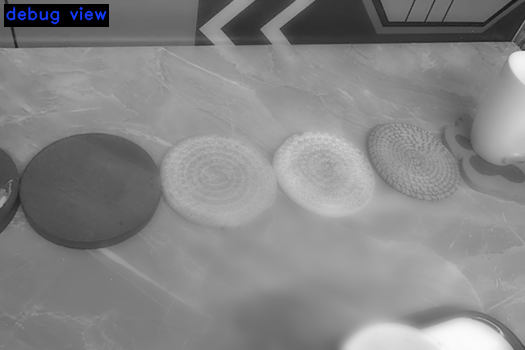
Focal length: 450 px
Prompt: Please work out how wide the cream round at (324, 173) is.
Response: Just about 10.3 cm.

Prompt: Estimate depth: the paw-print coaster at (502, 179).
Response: Maybe 50.5 cm.

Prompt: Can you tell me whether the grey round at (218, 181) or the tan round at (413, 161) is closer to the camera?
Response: The grey round sits closer.

